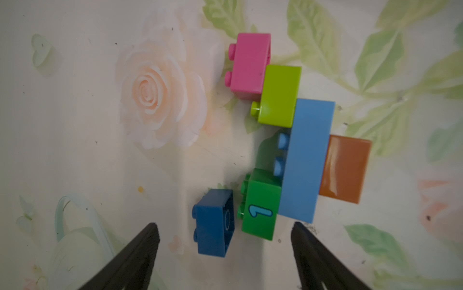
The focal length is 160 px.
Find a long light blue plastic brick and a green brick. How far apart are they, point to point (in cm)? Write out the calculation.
Long light blue plastic brick: pixel (309, 138), depth ≈ 9.1 cm
Green brick: pixel (261, 186), depth ≈ 10.3 cm
Offset across the image ≈ 3.8 cm
Depth offset = 10.3 - 9.1 = 1.2 cm
Straight-line distance = √(offset across the image² + depth offset²) = √(3.8² + 1.2²) = 4.0 cm
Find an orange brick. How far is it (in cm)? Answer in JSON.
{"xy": [346, 162], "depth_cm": 8.9}
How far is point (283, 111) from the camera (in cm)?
9.4
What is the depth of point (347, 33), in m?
0.110
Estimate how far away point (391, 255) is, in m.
0.110
